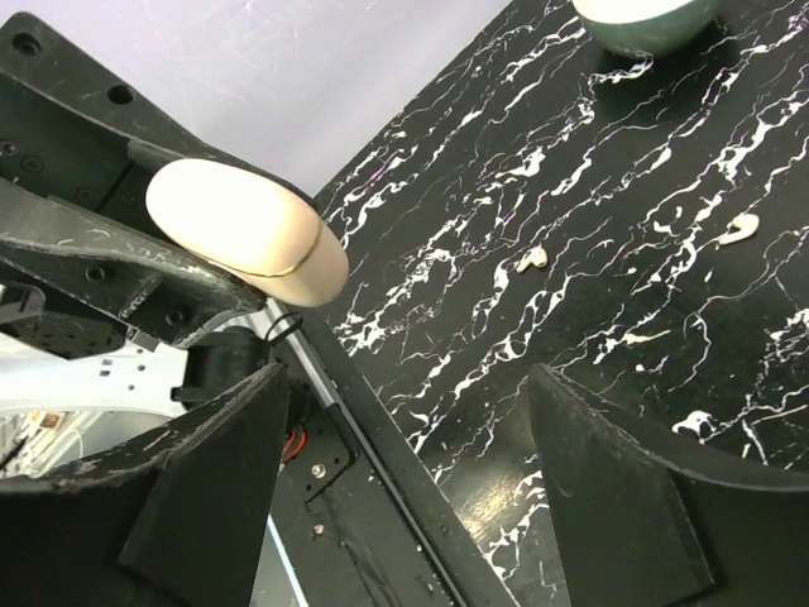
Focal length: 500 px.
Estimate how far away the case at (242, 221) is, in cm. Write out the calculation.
Actual size ≈ 5.7 cm
Edge pixels: (155, 174), (347, 279)
Size in pixels = √((347 − 155)² + (279 − 174)²) = 219 px
Distance from the camera = focal length × actual size / size in pixels = 500 × 5.7 / 219 = 13.0 cm
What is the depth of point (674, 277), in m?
0.418
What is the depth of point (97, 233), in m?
0.145
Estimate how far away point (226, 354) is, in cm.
43.7
